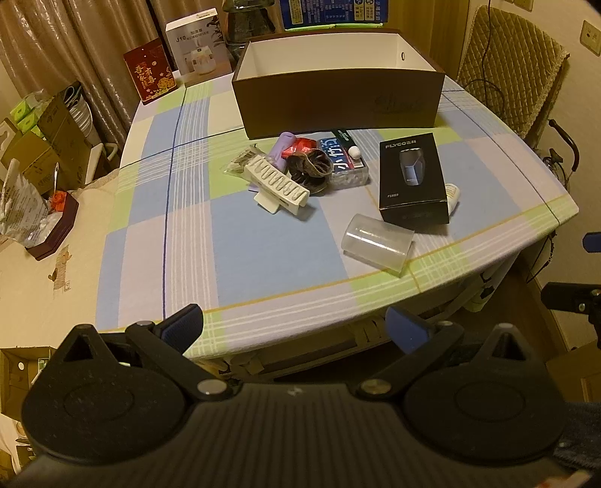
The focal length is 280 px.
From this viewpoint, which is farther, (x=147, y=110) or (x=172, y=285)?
(x=147, y=110)

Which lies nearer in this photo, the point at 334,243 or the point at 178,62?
the point at 334,243

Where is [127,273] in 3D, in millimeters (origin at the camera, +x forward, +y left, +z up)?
(338, 234, -47)

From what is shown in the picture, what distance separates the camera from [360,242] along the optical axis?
12.48 inches

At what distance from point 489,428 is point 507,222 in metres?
0.389

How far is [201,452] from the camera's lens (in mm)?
39

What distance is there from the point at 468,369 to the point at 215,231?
1.116 feet

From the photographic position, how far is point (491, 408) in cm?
4.2

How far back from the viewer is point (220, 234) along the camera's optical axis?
35.6cm

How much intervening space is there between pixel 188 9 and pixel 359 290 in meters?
1.448

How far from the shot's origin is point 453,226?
32.3cm

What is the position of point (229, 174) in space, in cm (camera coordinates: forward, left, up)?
(42.0, 10.2, 10.1)

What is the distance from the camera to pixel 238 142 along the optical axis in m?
0.464

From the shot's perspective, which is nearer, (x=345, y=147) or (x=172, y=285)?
(x=172, y=285)

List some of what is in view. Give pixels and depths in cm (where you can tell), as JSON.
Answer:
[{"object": "blue pack", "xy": [340, 158], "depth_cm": 38.1}, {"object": "brown open box", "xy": [338, 101], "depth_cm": 42.4}, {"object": "clear plastic cup", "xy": [378, 244]}, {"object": "purple tube", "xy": [283, 148], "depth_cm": 40.4}, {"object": "dark coil", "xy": [310, 167], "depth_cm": 36.1}, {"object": "black shaver box", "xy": [411, 180], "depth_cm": 31.4}]

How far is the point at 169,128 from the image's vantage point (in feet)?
1.717

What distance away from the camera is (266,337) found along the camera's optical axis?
283 millimetres

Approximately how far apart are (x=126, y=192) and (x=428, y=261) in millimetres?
492
